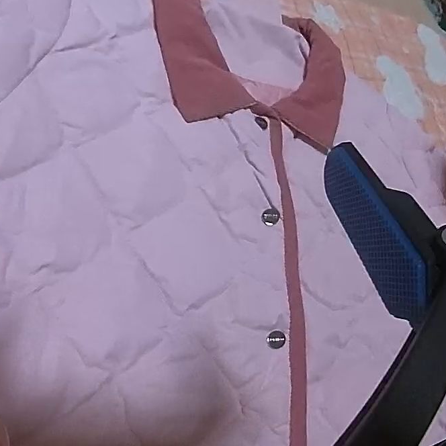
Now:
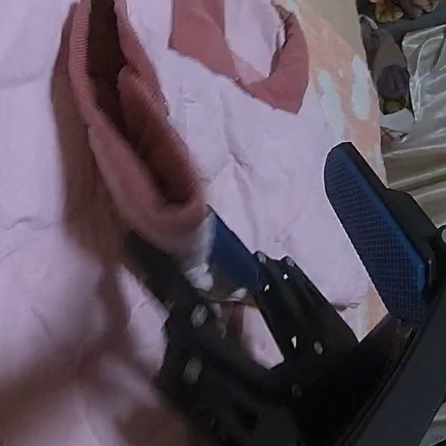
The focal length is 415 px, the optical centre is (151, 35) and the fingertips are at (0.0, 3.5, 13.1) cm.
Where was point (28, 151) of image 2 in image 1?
[41, 216]
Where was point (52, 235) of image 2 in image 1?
[72, 275]
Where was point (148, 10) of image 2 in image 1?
[141, 77]
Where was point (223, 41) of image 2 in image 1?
[228, 76]
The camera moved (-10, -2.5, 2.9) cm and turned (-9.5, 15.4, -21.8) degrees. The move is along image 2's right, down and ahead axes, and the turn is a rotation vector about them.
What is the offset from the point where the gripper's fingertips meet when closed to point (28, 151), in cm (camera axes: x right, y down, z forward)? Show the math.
Match in image 1: (41, 216)
Lens distortion: too large to triangulate
Depth by eye ≈ 18.7 cm
Right of the camera ≈ -5.9 cm
Down from the camera ≈ 5.5 cm
Offset = (right, down, depth) − fingertips = (-5.9, 5.5, 18.7) − (0.0, 3.5, 13.1) = (-5.9, 2.0, 5.6) cm
Between the fingers? no
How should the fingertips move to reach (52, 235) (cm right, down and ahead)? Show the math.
Match in image 1: (72, 275)
Lens distortion: too large to triangulate
Depth by eye ≈ 17.8 cm
Right of the camera ≈ -4.8 cm
Down from the camera ≈ 9.6 cm
Offset = (right, down, depth) − fingertips = (-4.8, 9.6, 17.8) − (0.0, 3.5, 13.1) = (-4.8, 6.1, 4.7) cm
Between the fingers? no
